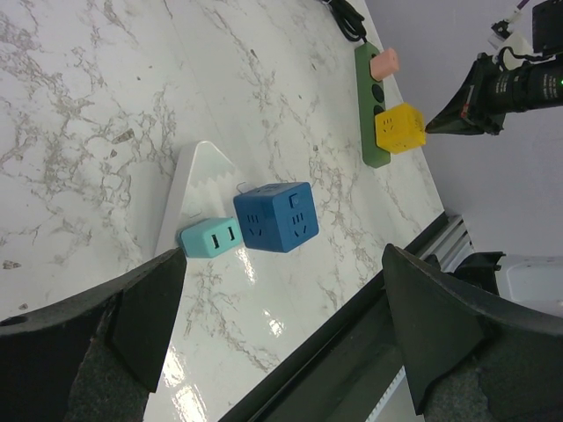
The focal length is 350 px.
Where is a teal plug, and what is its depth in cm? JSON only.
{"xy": [212, 236], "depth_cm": 29.3}
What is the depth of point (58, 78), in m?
0.312
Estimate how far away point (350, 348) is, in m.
0.485
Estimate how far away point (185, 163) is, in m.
0.337
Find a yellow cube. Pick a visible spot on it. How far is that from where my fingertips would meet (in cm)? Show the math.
Where the fingertips would meet: at (282, 255), depth ≈ 14.9 cm
Yellow cube: at (399, 127), depth ≈ 56.1 cm
Ahead = object depth - fingertip depth = 56.1 - 14.9 = 41.2 cm
Right of the fingertips ≈ 18.6 cm
Down from the fingertips ≈ -15.8 cm
Total distance = √(ahead² + right² + down²) = √(41.2² + 18.6² + (-15.8)²) = 47.9 cm
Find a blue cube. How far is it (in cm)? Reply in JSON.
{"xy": [276, 214], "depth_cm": 32.8}
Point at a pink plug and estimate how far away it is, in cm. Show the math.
Position in the image: (383, 65)
Edges: (378, 55), (390, 75)
Apparent size = √((390 - 378)² + (75 - 55)²) = 23 px
True size ≈ 4.2 cm
Depth = focal length × true size / apparent size = 350 × 4.2 / 23 = 63.9 cm
